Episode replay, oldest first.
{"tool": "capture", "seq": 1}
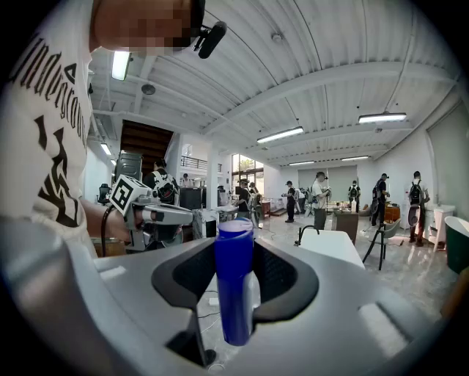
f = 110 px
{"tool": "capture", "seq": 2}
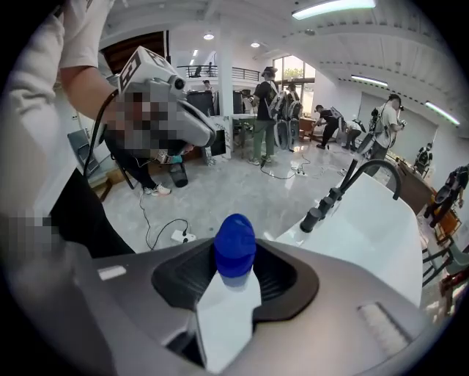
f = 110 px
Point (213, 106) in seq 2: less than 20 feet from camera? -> yes
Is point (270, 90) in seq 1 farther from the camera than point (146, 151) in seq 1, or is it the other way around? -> point (146, 151) in seq 1
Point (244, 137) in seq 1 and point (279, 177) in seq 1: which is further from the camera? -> point (279, 177) in seq 1
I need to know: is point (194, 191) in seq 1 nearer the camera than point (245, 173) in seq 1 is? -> yes
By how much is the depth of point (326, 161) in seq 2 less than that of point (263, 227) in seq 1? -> 5.0 feet
